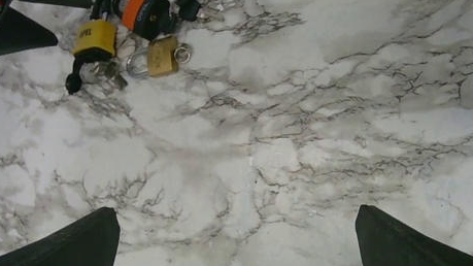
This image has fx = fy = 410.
[request] Looking down from my wrist, is the small brass padlock seen at [162, 63] off to my left?
(A) Yes
(B) No
[reply] (A)
